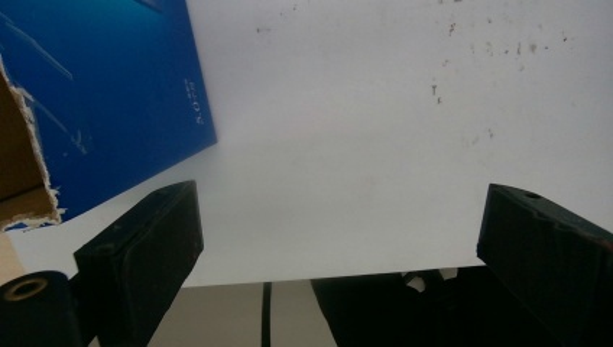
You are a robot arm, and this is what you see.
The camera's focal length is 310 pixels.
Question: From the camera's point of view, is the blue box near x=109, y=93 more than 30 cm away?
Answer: nope

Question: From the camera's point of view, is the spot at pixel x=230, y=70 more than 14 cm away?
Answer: yep

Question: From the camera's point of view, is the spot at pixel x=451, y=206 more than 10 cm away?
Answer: yep

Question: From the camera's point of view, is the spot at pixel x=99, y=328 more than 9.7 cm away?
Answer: nope

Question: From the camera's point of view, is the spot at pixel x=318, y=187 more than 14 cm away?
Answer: yep

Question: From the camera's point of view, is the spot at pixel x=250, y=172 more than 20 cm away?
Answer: yep

